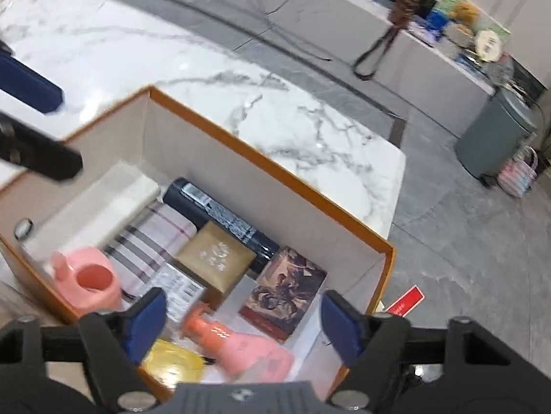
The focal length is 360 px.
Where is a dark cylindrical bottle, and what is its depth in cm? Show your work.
Location: (184, 197)
Opposite edges: (171, 185), (269, 260)
Apparent span = √((269 - 171)² + (260 - 185)²) = 123 px
Actual span ≈ 13.3 cm
Depth = focal length × actual span / apparent span = 360 × 13.3 / 123 = 38.9 cm
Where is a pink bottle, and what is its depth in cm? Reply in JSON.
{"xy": [235, 350], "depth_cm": 30.1}
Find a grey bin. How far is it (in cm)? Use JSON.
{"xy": [505, 123], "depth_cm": 124.2}
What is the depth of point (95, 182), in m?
0.37
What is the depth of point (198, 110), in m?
0.53
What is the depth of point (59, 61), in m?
0.52
